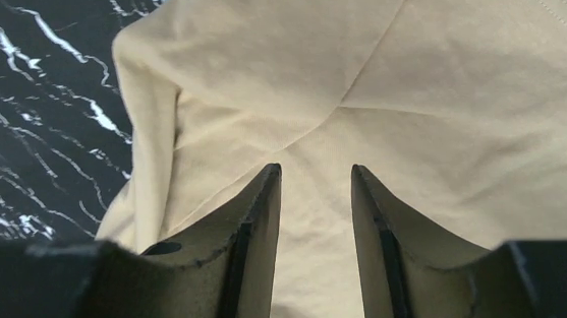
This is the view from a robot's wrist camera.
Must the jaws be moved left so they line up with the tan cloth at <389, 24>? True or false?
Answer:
false
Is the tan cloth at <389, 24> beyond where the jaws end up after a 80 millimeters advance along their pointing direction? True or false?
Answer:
true
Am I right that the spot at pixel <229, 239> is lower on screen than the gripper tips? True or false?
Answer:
true
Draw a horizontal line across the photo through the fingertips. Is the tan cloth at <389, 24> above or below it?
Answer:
above
